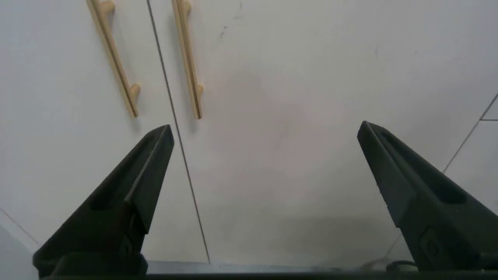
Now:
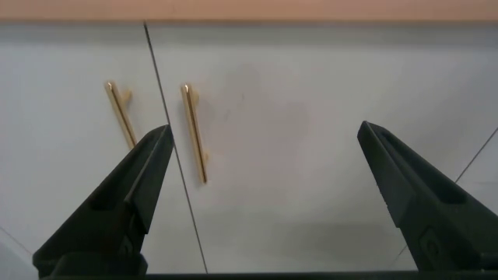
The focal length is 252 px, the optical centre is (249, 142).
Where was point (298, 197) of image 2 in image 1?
[303, 147]
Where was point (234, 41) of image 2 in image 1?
out of view
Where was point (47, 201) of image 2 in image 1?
[28, 157]
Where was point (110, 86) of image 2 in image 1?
out of view
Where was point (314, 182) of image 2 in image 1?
[321, 126]
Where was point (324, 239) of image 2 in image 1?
[331, 203]
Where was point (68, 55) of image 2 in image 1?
out of view
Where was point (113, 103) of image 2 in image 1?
[93, 11]
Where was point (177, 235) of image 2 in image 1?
[172, 200]
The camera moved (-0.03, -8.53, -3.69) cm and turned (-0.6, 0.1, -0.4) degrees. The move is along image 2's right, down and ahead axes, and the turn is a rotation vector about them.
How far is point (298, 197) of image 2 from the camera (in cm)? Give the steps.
Same point in image 1: (303, 147)
Lens distortion: small
Corrected for the turn = (303, 147) rotated by (0.6, -0.1, 0.4) degrees = (303, 145)
Parallax in y = 145 - 197 = -52 px
Pixels from centre = 145 - 142 = 3 px
Depth = (focal length * move down - pixels from centre * move ahead) / parallax = (252 * (-8.53) - 3 * (-3.69)) / (-52) = (-2149.56 - (-11.07)) / (-52) = -2138.49 / (-52) = 41.1 cm
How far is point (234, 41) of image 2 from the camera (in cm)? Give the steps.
Same point in image 1: out of view, so can't triangulate
Estimated depth ≈ 23.6 cm
